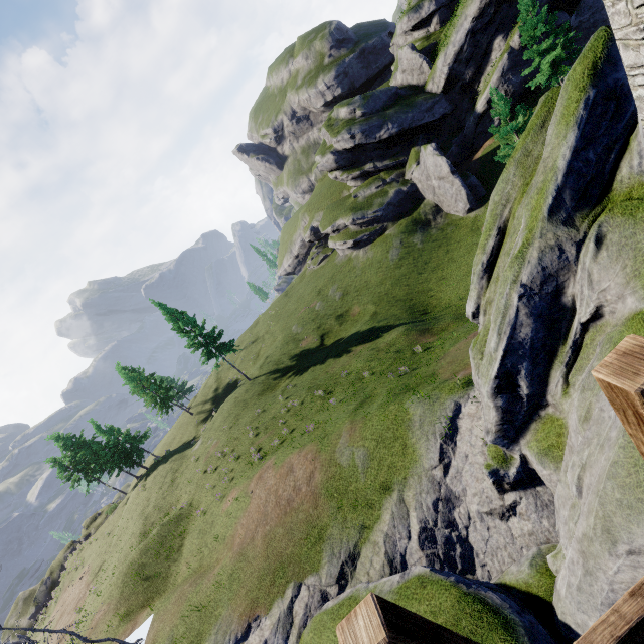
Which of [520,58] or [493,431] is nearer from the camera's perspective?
[493,431]

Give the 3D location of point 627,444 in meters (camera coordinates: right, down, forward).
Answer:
(5.25, 2.10, 5.54)

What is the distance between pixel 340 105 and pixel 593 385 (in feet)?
157

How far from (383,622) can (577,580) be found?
31.7 ft

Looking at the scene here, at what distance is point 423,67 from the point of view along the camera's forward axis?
39781mm

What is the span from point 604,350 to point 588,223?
2987 mm

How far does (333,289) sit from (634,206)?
40.1m

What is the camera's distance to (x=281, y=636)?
14.2 metres

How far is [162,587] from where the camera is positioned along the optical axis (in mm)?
23094

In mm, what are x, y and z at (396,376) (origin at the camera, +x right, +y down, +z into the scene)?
(5271, 3856, 22641)

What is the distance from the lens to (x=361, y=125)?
136 feet

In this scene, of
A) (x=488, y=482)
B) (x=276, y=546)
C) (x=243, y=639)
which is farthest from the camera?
(x=276, y=546)

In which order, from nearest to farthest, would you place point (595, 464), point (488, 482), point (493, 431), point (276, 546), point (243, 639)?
1. point (595, 464)
2. point (493, 431)
3. point (488, 482)
4. point (243, 639)
5. point (276, 546)

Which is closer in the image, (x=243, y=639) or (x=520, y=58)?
(x=243, y=639)

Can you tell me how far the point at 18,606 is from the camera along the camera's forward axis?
5391 cm

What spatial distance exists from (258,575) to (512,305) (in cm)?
1802

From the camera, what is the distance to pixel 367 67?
58031 millimetres

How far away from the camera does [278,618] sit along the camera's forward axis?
14781 millimetres

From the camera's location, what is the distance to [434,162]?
1457 inches

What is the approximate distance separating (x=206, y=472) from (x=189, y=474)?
3985 mm

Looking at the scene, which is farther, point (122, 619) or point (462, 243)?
point (462, 243)

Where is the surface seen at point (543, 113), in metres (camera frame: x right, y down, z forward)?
(6.19, -5.82, 8.98)

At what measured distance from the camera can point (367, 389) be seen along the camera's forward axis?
2352 centimetres
